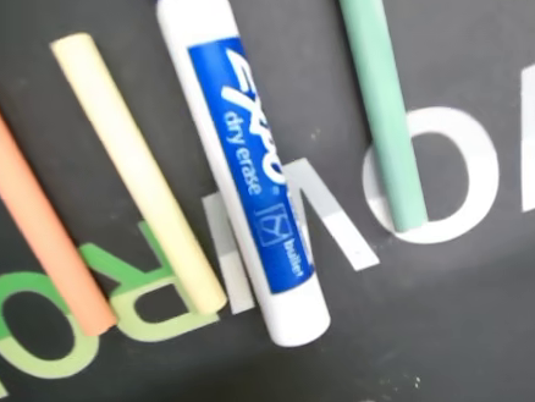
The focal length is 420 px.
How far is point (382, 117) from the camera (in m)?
0.108
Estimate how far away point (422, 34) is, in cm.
10.9
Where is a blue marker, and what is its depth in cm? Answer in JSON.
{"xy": [242, 158], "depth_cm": 10.2}
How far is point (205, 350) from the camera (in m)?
0.142
